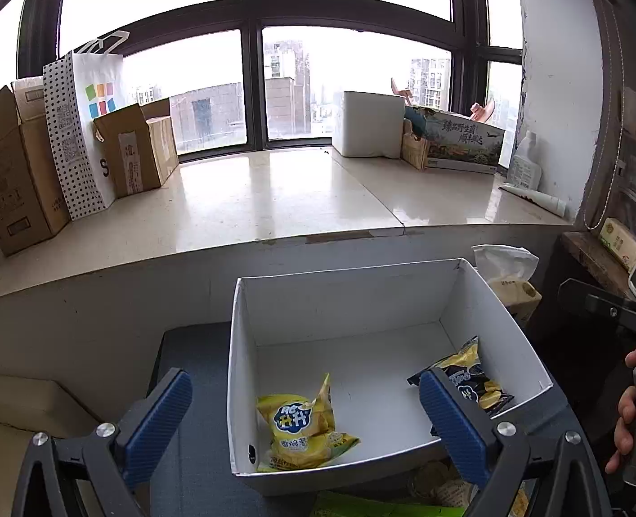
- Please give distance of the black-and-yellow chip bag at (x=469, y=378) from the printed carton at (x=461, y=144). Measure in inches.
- That's roughly 24.9 inches.
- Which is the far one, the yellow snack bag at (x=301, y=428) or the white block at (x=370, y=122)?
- The white block is deeper.
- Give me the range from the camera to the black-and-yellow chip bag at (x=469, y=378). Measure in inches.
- 10.1 inches, roughly.
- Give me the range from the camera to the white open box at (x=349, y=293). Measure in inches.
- Close to 13.0 inches.
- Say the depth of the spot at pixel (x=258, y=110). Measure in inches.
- 28.5 inches from the camera.
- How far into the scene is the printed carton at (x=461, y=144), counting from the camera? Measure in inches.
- 25.2 inches from the camera.
